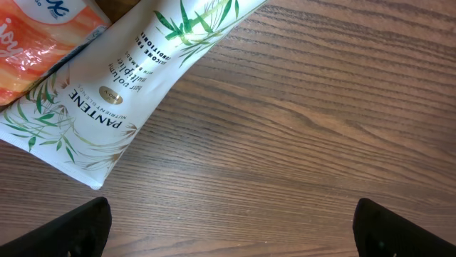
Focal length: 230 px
(1) What three-part shift, in the hand's frame, reaches the white Pantene tube, in centimetres? Number only. Count right and down and forward as positive.
Solution: [-9, -2, 5]
